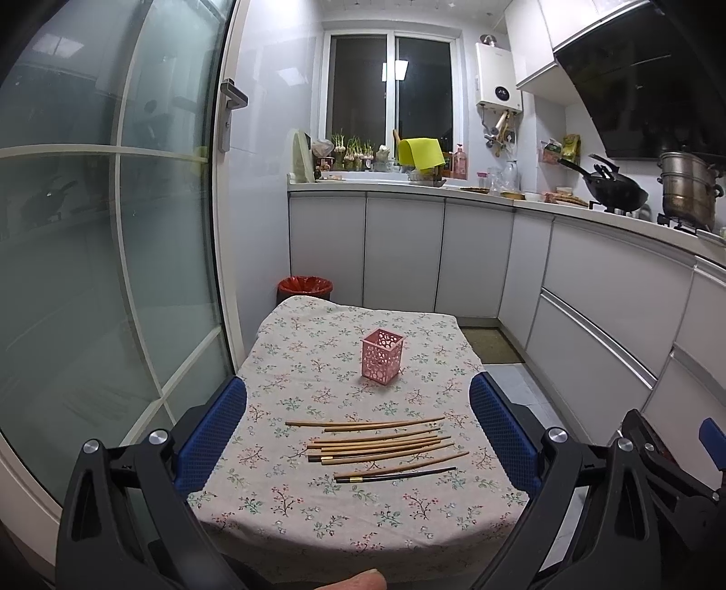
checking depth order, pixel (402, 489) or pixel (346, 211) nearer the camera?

Pixel (402, 489).

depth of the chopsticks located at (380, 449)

Around 44.6 cm.

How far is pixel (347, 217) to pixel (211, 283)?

Around 96.4 cm.

